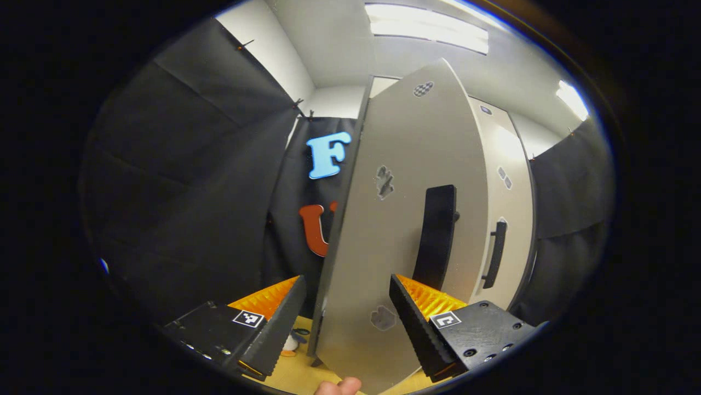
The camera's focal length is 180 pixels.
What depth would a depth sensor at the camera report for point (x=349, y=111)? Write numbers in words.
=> one hundred sixty-eight centimetres
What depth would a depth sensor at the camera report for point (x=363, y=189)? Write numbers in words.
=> thirty-five centimetres
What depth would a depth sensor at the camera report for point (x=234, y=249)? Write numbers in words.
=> seventy centimetres
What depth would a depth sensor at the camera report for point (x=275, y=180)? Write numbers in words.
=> one hundred six centimetres
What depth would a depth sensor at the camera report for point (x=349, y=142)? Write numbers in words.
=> one hundred nineteen centimetres
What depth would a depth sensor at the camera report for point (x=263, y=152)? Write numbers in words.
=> eighty-nine centimetres
